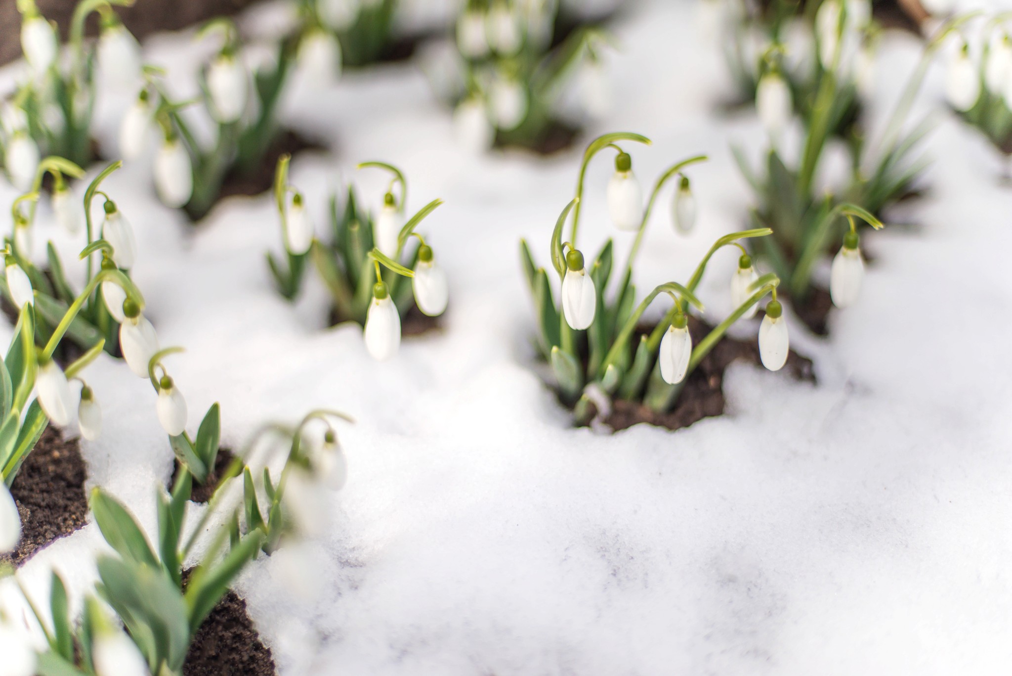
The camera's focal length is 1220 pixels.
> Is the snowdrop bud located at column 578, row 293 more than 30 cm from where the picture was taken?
yes
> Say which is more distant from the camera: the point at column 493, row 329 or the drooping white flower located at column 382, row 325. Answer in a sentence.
Of the point at column 493, row 329 and the drooping white flower located at column 382, row 325, the camera is farther from the point at column 493, row 329.
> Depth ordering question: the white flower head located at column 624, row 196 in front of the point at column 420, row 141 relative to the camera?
yes
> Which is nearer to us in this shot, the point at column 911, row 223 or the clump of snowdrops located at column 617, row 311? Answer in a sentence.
Of the point at column 911, row 223 and the clump of snowdrops located at column 617, row 311, the camera is closer to the clump of snowdrops located at column 617, row 311.
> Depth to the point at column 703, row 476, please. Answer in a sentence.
From the viewpoint of this photo, the point at column 703, row 476 is 42.6 cm away.
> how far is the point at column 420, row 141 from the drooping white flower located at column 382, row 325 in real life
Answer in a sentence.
A straight line from the drooping white flower located at column 382, row 325 to the point at column 420, row 141 would be 18.3 cm long.
